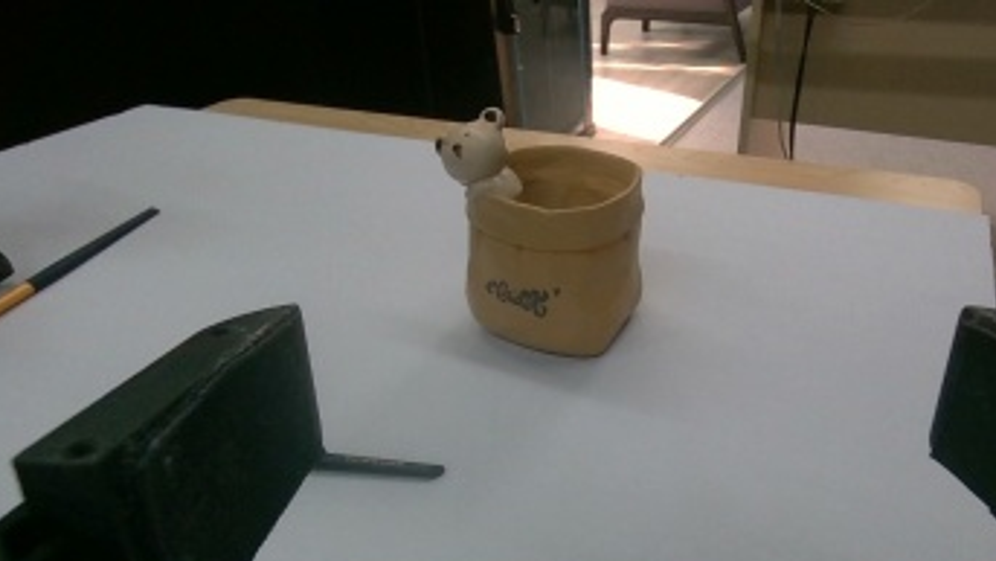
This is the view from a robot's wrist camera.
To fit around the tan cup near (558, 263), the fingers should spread 76 millimetres.
